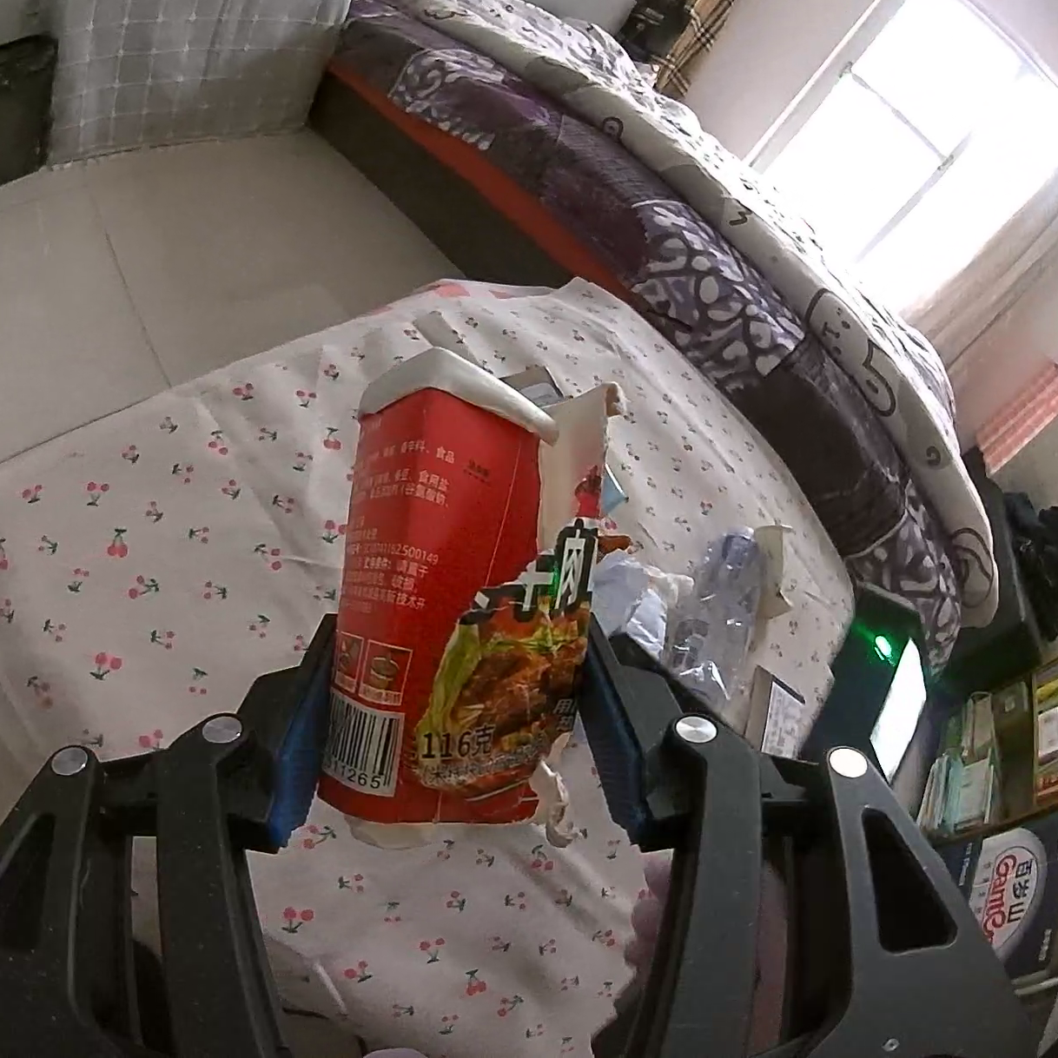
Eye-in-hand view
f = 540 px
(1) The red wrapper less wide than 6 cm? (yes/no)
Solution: Yes
